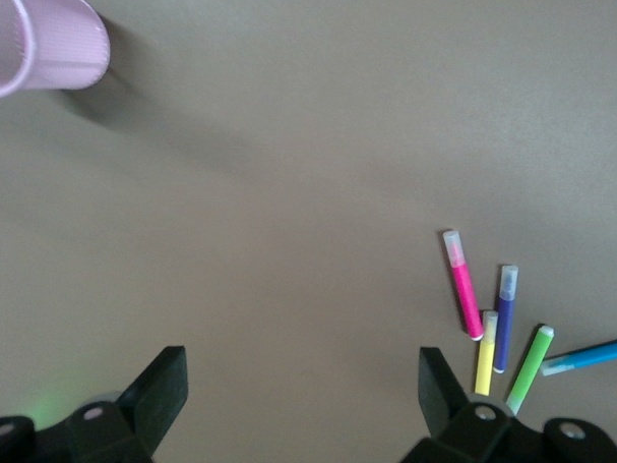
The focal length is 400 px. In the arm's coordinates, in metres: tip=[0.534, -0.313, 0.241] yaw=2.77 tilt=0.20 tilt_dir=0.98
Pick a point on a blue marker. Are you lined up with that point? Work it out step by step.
Blue marker: at (597, 353)
Going straight down, the gripper lands at: (327, 215)
Gap right in the picture ≈ 0.299 m
Gap up in the picture ≈ -0.165 m
Picture right, in the arm's axes = (cos(yaw), sin(yaw)) = (cos(2.77), sin(2.77)) = (-0.932, 0.363)
Picture up, in the arm's axes = (-sin(yaw), cos(yaw)) = (-0.363, -0.932)
Move = gap right × picture right + gap up × picture up = 0.299 × (-0.932, 0.363) + (-0.165) × (-0.363, -0.932) = (-0.219, 0.262) m
New position = tip + move = (0.534, -0.313) + (-0.219, 0.262) = (0.315, -0.051) m
Length of the move = √((-0.219)² + 0.262²) = 0.341 m
Lined up (within 0.02 m)? 0.341 ≥ 0.02, so no
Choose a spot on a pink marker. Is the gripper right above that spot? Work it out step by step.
Pink marker: at (464, 284)
Going straight down, the gripper lands at: (327, 215)
Gap right in the picture ≈ 0.140 m
Gap up in the picture ≈ -0.074 m
Picture right, in the arm's axes = (cos(yaw), sin(yaw)) = (cos(2.77), sin(2.77)) = (-0.932, 0.363)
Picture up, in the arm's axes = (-sin(yaw), cos(yaw)) = (-0.363, -0.932)
Move = gap right × picture right + gap up × picture up = 0.140 × (-0.932, 0.363) + (-0.074) × (-0.363, -0.932) = (-0.104, 0.120) m
New position = tip + move = (0.534, -0.313) + (-0.104, 0.120) = (0.430, -0.193) m
Length of the move = √((-0.104)² + 0.120²) = 0.159 m
Lined up (within 0.02 m)? 0.159 ≥ 0.02, so no
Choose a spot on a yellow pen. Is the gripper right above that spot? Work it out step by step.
Yellow pen: at (487, 353)
Going straight down, the gripper lands at: (327, 215)
Gap right in the picture ≈ 0.176 m
Gap up in the picture ≈ -0.163 m
Picture right, in the arm's axes = (cos(yaw), sin(yaw)) = (cos(2.77), sin(2.77)) = (-0.932, 0.363)
Picture up, in the arm's axes = (-sin(yaw), cos(yaw)) = (-0.363, -0.932)
Move = gap right × picture right + gap up × picture up = 0.176 × (-0.932, 0.363) + (-0.163) × (-0.363, -0.932) = (-0.105, 0.216) m
New position = tip + move = (0.534, -0.313) + (-0.105, 0.216) = (0.429, -0.097) m
Length of the move = √((-0.105)² + 0.216²) = 0.240 m
Lined up (within 0.02 m)? 0.240 ≥ 0.02, so no
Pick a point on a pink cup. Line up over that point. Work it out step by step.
Pink cup: at (46, 45)
Going straight down, the gripper lands at: (327, 215)
Gap right in the picture ≈ -0.191 m
Gap up in the picture ≈ 0.153 m
Picture right, in the arm's axes = (cos(yaw), sin(yaw)) = (cos(2.77), sin(2.77)) = (-0.932, 0.363)
Picture up, in the arm's axes = (-sin(yaw), cos(yaw)) = (-0.363, -0.932)
Move = gap right × picture right + gap up × picture up = -0.191 × (-0.932, 0.363) + 0.153 × (-0.363, -0.932) = (0.122, -0.212) m
New position = tip + move = (0.534, -0.313) + (0.122, -0.212) = (0.656, -0.525) m
Length of the move = √(0.122² + (-0.212)²) = 0.245 m
Lined up to begin with (within 0.02 m)? 0.245 ≥ 0.02, so no
